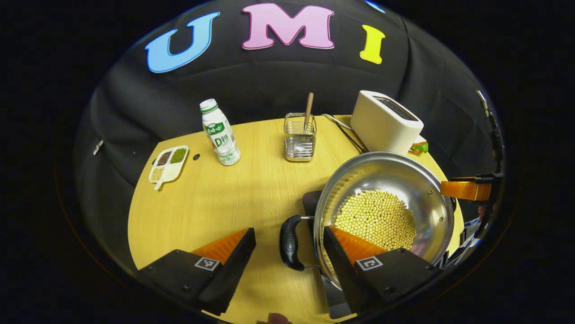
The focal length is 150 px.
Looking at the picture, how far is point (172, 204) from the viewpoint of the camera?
29.7 cm

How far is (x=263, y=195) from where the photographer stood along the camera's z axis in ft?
1.047

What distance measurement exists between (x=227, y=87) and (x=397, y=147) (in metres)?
0.619

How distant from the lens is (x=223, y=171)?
1.231ft

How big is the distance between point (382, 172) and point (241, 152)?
1.240 ft

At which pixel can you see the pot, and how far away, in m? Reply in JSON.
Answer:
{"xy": [382, 211], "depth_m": 0.215}

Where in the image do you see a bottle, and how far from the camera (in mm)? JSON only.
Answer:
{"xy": [220, 132], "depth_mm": 298}

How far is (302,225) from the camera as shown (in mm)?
260

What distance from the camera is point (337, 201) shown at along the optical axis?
0.228 m

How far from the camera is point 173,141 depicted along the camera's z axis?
0.498 m

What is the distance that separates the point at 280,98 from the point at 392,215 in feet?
1.902

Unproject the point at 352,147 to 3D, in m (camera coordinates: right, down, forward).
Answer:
(0.202, -0.063, 0.411)

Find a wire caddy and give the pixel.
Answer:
[300,137]

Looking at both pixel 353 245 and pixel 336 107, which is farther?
pixel 336 107

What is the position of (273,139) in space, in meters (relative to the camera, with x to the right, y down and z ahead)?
(-0.044, -0.095, 0.457)

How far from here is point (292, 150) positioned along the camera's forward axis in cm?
36.8

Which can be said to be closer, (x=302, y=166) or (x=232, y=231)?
(x=232, y=231)

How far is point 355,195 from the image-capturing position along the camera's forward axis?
0.243 meters

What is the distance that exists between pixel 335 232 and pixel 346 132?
0.413 metres

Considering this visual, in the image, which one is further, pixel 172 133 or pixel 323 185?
pixel 172 133
